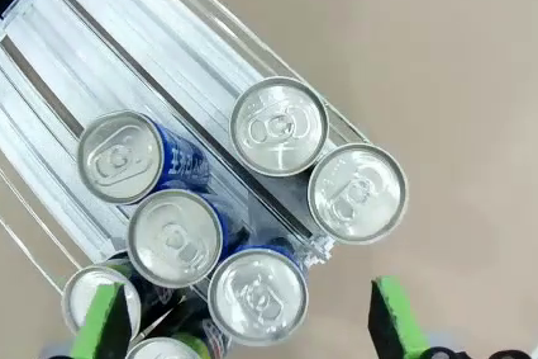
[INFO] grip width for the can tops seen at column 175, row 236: 52 mm.
